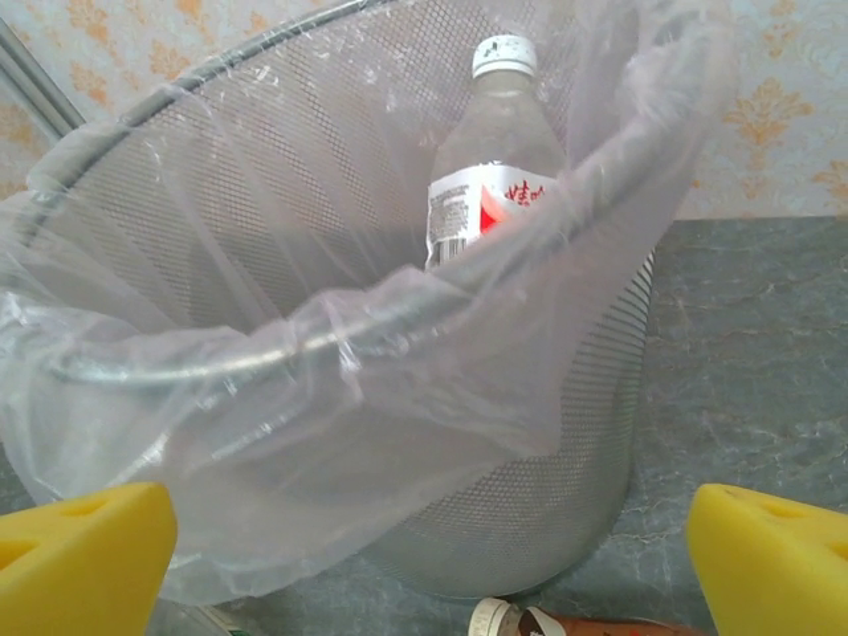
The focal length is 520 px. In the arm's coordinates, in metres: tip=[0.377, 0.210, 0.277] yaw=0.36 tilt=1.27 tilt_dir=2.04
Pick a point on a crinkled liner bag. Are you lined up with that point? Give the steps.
Crinkled liner bag: pixel (399, 399)
Going straight down, the gripper lands: below the picture
Offset right in the picture ≈ -0.007 m
Offset up in the picture ≈ 0.025 m
Picture right, in the arm's axes = (cos(yaw), sin(yaw)) = (cos(0.36), sin(0.36)) = (0.936, 0.352)
Picture up, in the arm's axes = (-sin(yaw), cos(yaw)) = (-0.352, 0.936)
Move = offset right × picture right + offset up × picture up = -0.007 × (0.936, 0.352) + 0.025 × (-0.352, 0.936) = (-0.015, 0.021) m
Goal = tip + move = (0.377, 0.210) + (-0.015, 0.021) = (0.362, 0.231) m
Distance to move = √((-0.015)² + 0.021²) = 0.026 m
Lined up (within 0.02 m)? 0.026 ≥ 0.02, so no
